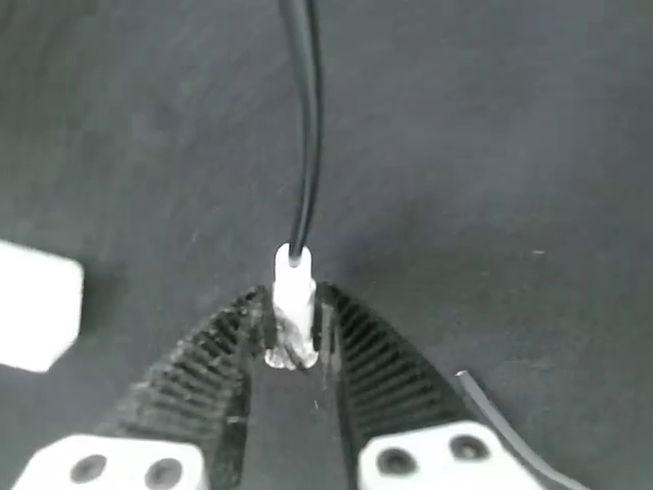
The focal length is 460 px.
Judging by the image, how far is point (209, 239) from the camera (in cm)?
16.0

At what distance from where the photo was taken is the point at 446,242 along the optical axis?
162mm

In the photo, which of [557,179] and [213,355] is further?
[557,179]

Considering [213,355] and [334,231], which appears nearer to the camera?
[213,355]

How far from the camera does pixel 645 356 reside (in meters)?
0.181

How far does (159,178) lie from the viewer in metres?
0.152

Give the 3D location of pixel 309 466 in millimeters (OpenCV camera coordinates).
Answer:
(-5, 99, 202)

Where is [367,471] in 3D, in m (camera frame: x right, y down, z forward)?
(0.007, 0.037, 0.073)

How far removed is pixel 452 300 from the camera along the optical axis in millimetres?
171

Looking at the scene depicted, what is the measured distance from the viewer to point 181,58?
0.138 meters

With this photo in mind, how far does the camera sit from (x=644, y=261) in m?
0.165

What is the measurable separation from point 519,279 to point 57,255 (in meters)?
0.164

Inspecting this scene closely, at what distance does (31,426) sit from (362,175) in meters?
0.171

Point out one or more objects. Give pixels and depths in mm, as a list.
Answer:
- white two-prong plug [294,290]: 131 mm

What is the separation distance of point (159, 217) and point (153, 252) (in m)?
0.014

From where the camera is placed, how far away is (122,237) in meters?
0.160

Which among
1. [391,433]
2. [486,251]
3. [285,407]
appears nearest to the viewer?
[391,433]

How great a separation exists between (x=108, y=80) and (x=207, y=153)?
35 millimetres
